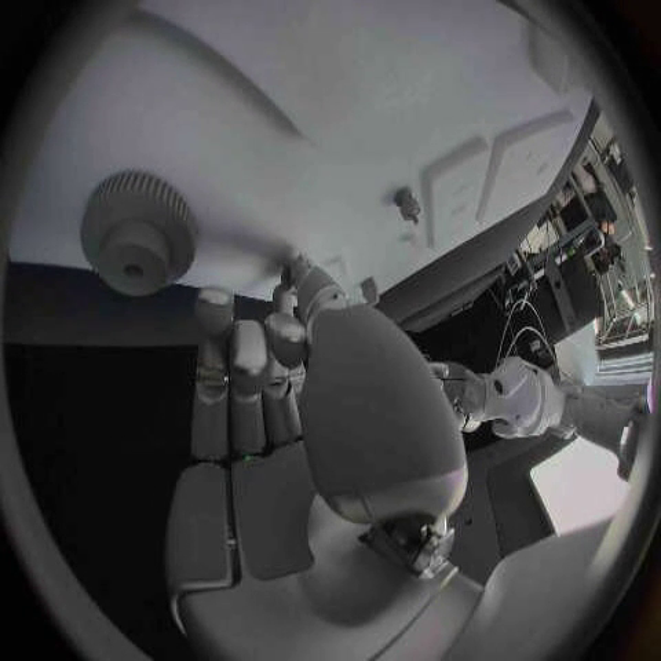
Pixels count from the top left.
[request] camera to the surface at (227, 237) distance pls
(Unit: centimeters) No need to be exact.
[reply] approximately 10 cm
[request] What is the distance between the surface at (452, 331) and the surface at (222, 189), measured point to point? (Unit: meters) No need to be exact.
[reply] approximately 2.67 m
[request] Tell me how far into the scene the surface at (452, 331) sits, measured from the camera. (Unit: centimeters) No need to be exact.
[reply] approximately 211 cm
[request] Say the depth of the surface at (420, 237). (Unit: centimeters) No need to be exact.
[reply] approximately 17 cm
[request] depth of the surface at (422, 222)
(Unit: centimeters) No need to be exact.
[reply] approximately 15 cm
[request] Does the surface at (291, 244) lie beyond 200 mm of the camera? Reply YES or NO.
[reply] NO
